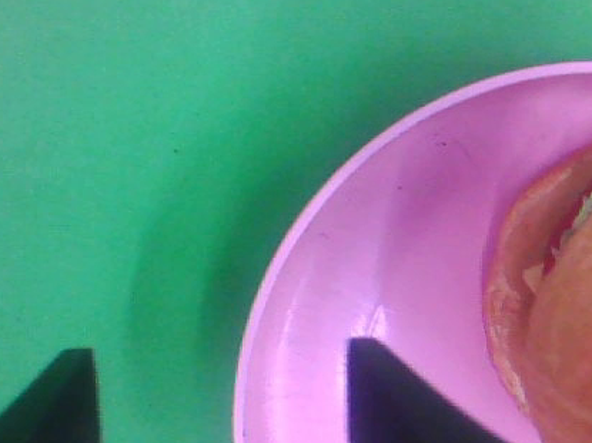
### How should I move, left or right, to get my gripper in line with the burger? Tell me briefly.
For the burger, it's right.

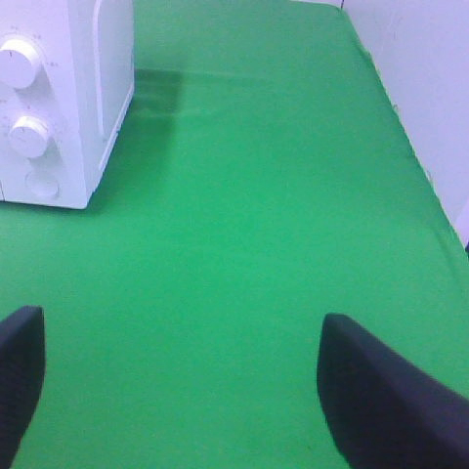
### How should I move, left or right, to get my gripper in line with the round button seen at x=17, y=59? Tell me briefly.
For the round button seen at x=17, y=59, it's left.

